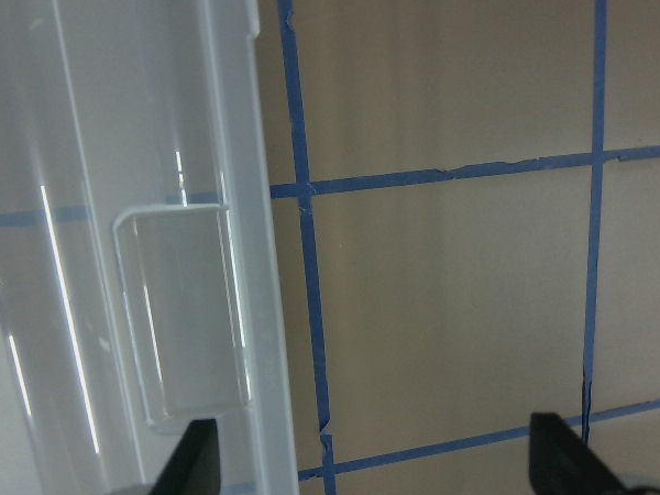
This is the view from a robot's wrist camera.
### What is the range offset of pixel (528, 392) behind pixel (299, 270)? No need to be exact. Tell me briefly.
The difference in camera distance, pixel (528, 392) minus pixel (299, 270), is 6 centimeters.

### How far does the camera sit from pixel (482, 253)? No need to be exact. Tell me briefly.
Looking through the camera, pixel (482, 253) is about 41 centimeters away.

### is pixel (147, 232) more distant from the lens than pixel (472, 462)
No.

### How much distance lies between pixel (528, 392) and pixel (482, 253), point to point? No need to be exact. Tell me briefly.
Between pixel (528, 392) and pixel (482, 253), the distance is 14 centimeters.

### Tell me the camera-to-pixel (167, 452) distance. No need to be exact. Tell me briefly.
From the viewpoint of this photo, pixel (167, 452) is 40 centimeters away.

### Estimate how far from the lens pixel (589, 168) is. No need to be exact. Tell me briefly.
From the viewpoint of this photo, pixel (589, 168) is 41 centimeters away.

